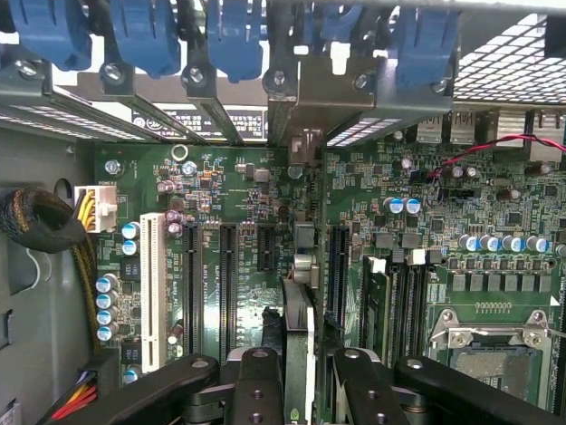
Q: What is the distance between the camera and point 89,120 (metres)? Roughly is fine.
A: 0.13 m
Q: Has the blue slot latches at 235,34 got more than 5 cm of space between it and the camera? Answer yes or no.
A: yes
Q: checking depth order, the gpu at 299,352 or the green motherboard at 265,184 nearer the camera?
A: the gpu
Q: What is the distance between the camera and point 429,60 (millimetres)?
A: 79 mm
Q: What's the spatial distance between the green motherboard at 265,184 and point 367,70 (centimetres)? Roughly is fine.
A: 12 cm
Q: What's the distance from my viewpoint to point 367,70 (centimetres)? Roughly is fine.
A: 9 cm
